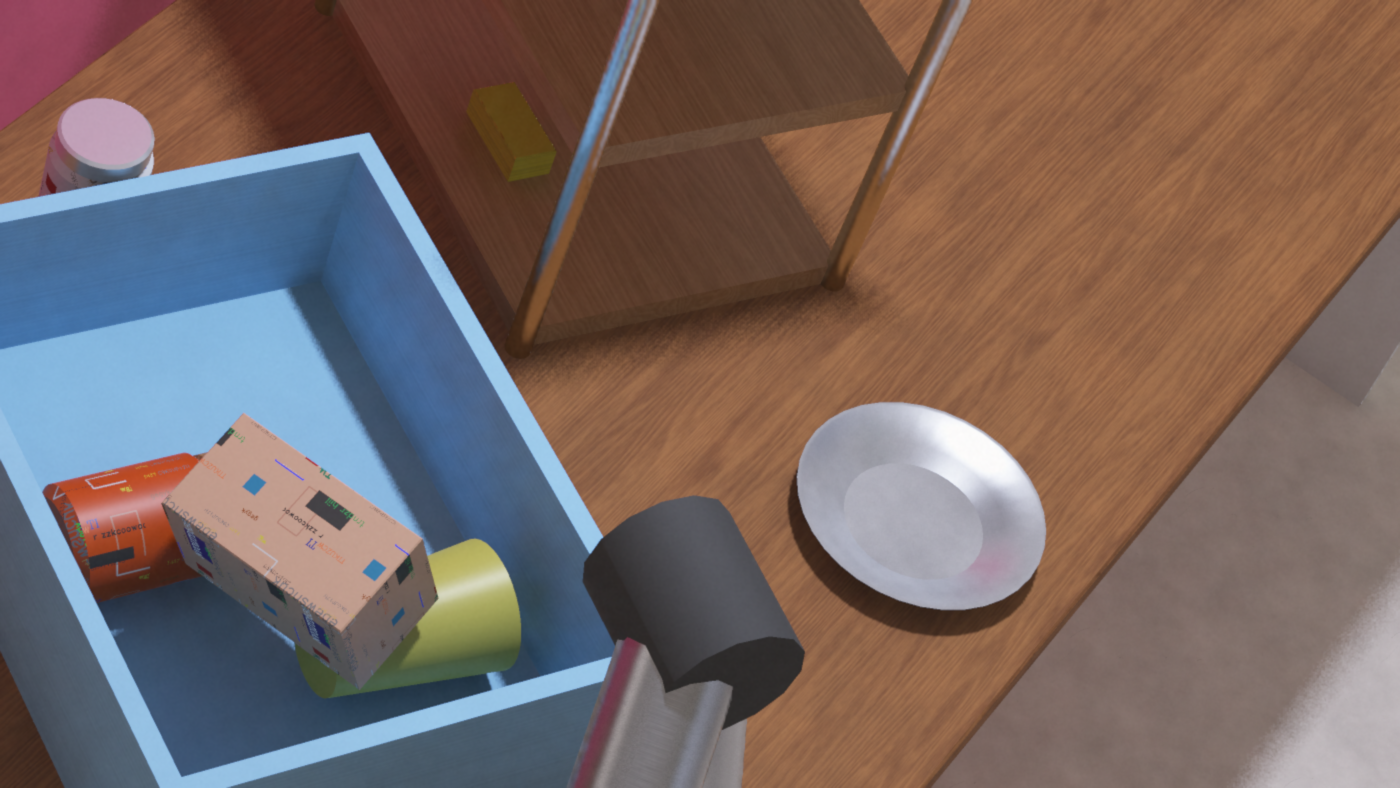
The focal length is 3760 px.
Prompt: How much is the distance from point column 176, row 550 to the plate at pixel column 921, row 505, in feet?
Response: 1.6

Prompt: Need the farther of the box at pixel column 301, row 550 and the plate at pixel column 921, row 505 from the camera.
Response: plate

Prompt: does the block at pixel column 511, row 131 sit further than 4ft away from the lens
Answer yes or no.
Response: yes

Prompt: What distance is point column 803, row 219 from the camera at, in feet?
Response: 8.0

